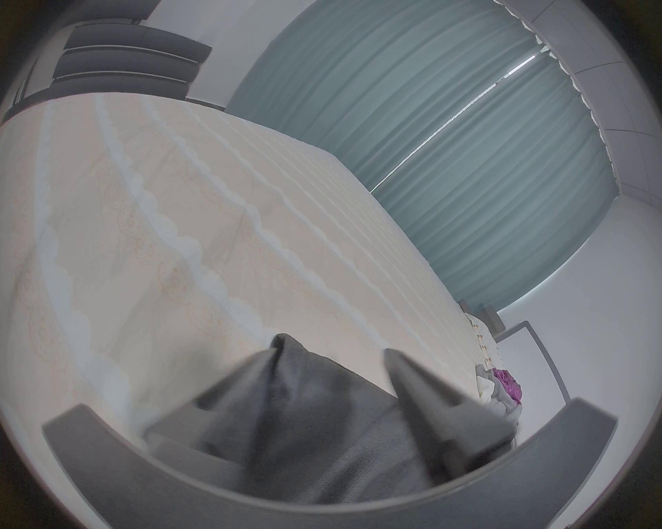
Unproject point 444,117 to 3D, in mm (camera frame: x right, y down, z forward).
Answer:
(805, -1030, 896)

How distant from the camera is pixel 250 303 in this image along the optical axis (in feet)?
0.362

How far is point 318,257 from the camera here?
0.201m

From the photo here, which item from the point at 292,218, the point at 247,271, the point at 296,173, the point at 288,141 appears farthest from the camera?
the point at 288,141

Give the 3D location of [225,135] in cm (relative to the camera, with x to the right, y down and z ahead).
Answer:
(-16.7, -20.5, 22.1)

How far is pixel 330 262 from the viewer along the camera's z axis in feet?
0.693

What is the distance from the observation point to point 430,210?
4.007 ft

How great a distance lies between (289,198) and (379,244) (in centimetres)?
26.4

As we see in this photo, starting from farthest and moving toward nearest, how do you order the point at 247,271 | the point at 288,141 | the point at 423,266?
the point at 423,266
the point at 288,141
the point at 247,271

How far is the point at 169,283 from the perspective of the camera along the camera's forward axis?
0.257 ft

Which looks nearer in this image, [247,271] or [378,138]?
[247,271]

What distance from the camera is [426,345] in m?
0.274

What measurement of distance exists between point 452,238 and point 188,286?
1.586 metres

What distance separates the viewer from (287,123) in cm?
123.3

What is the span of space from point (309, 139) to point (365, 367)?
1.567m

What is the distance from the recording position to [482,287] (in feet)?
4.367

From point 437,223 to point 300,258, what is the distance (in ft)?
4.608

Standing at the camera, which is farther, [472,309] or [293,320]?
[472,309]

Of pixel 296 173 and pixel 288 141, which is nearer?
pixel 296 173

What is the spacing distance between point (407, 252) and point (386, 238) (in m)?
0.200

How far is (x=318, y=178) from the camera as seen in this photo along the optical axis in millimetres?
415

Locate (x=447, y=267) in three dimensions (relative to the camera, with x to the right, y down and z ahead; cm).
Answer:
(99.2, 2.6, 135.9)

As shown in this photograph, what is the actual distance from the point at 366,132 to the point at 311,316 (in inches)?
56.33
